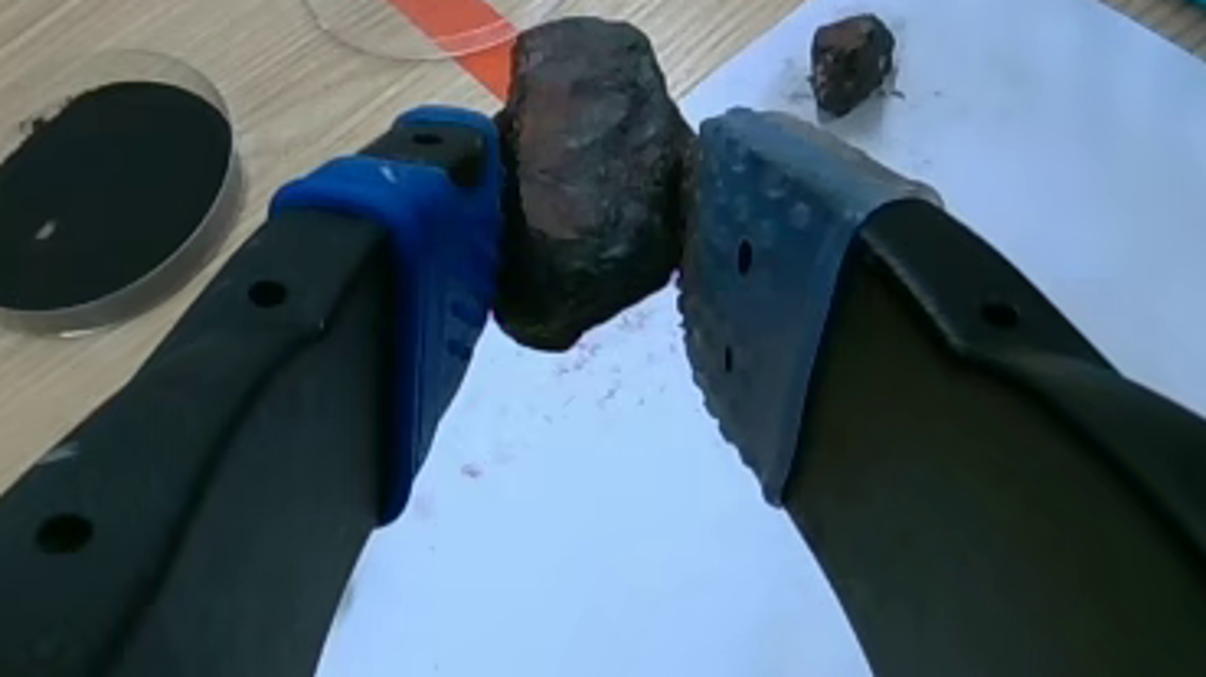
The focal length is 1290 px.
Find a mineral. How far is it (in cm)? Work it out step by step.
Pixel: (586, 168)
Opposite edges: (591, 329), (596, 18)
Apparent size = √((596 - 591)² + (329 - 18)²) = 311 px
Physical size ≈ 3.4 cm
Distance = focal length · physical size / apparent size = 1290 · 3.4 / 311 = 14.1 cm
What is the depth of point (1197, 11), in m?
0.319
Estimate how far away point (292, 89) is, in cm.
35.7
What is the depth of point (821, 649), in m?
0.247
